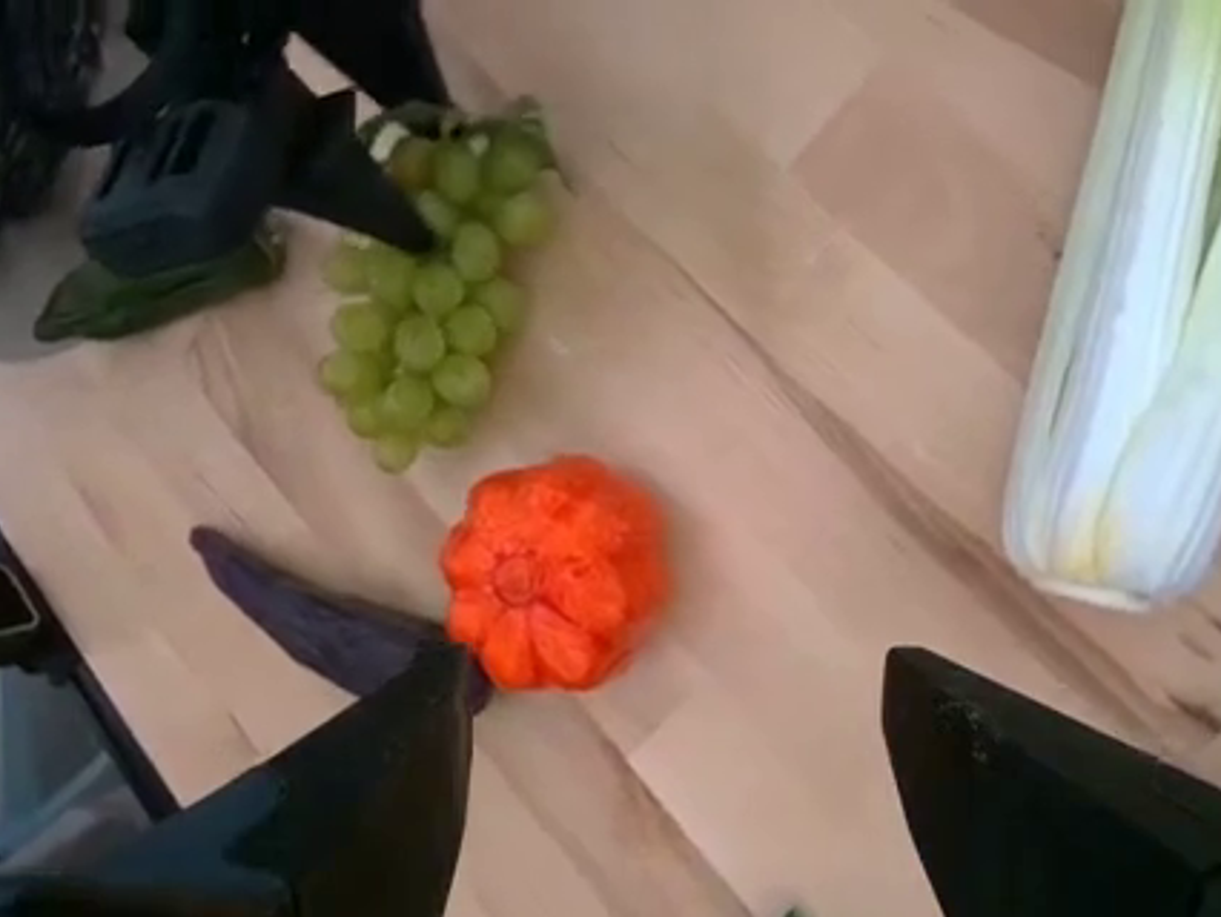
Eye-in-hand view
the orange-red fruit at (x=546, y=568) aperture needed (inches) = 3
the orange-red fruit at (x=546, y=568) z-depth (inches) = 11
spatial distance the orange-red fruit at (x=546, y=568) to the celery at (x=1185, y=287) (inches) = 7
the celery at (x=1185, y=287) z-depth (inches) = 9
